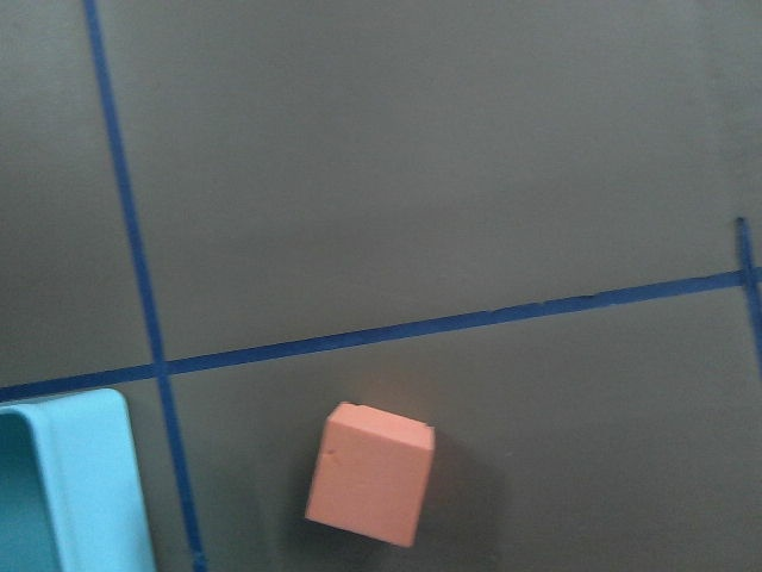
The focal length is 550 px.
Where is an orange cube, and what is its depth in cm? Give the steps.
Position in the image: (376, 453)
Opposite edges: (318, 461), (426, 485)
Span in pixels = √((426 − 318)² + (485 − 461)²) = 111 px
Real span ≈ 6.4 cm
Distance from the camera = focal length × real span ÷ span in pixels = 550 × 6.4 ÷ 111 = 31.7 cm
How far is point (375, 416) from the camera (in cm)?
35.6
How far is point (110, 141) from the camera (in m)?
0.39
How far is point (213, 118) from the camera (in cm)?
38.4
